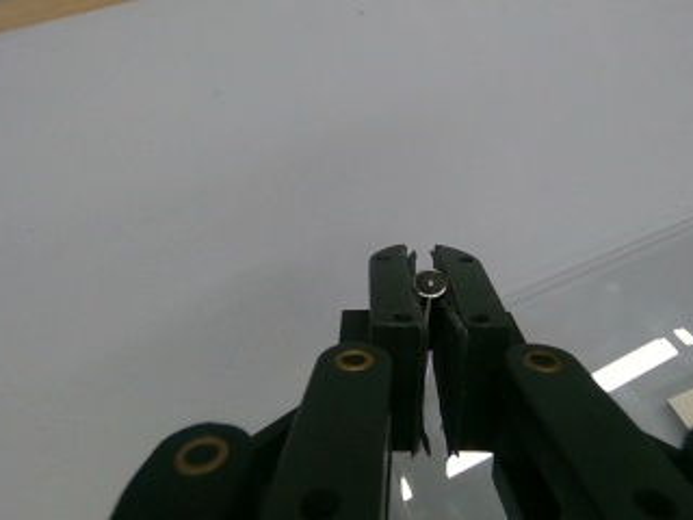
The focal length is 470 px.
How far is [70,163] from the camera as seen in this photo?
19.3 centimetres

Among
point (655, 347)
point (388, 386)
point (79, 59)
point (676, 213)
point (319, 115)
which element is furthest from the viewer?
point (79, 59)

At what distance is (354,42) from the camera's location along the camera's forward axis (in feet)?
0.726

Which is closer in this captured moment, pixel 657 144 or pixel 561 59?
pixel 657 144

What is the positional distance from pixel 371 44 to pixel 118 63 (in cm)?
11.7

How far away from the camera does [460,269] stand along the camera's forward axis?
0.096 meters

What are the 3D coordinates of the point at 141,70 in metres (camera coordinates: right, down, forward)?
(-0.093, -0.086, 0.219)

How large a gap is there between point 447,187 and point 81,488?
0.151 m

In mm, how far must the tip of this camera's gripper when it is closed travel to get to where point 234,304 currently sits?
70

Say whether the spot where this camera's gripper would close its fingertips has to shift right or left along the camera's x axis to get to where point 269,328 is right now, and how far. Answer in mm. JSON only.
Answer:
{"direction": "left", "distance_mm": 41}

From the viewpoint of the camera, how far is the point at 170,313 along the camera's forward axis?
0.519 feet

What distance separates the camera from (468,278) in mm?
93

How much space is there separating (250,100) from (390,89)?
6.1 centimetres

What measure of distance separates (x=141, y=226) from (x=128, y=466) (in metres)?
0.082

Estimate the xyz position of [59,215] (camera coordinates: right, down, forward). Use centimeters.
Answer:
(-10.7, -1.7, 18.0)

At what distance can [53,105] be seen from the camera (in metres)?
0.210

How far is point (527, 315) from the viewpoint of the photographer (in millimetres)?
151

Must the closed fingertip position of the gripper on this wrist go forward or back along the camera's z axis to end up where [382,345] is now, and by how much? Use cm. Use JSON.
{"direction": "back", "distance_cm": 3.4}

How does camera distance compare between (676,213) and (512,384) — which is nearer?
(512,384)

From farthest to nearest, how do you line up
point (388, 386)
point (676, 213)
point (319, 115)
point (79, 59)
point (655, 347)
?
point (79, 59)
point (319, 115)
point (676, 213)
point (655, 347)
point (388, 386)

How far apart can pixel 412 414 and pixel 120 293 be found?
12.2cm

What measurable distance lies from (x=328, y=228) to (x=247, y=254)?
30mm

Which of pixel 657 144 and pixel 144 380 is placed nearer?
pixel 144 380

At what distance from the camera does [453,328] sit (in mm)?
82

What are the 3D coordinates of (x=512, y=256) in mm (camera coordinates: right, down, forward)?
(58, -1, 161)

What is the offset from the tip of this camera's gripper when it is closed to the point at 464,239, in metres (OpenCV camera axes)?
(0.026, -0.015, 0.053)

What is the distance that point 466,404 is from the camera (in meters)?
0.077
